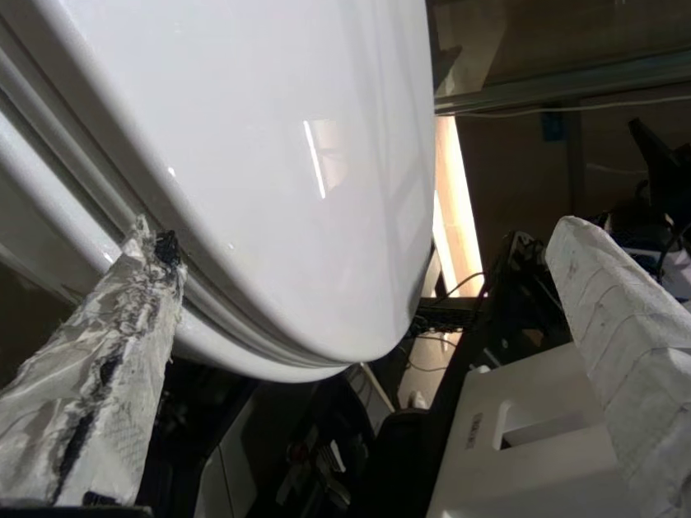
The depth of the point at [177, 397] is 52.9 centimetres.
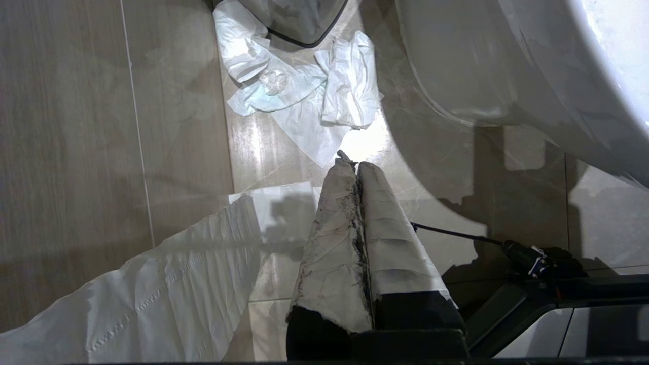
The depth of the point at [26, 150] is 21.6 centimetres.
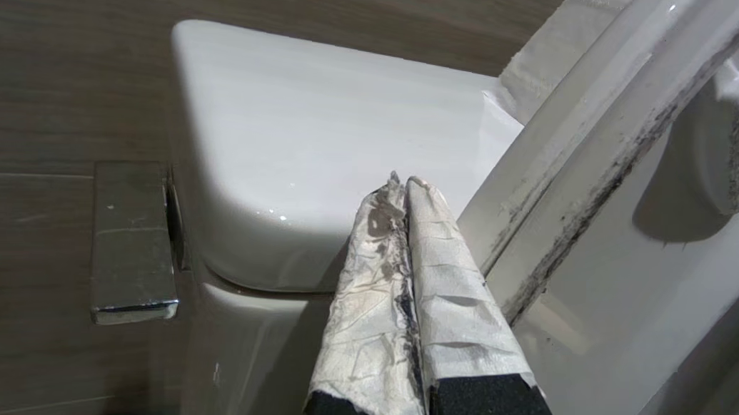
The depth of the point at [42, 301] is 43.8 centimetres.
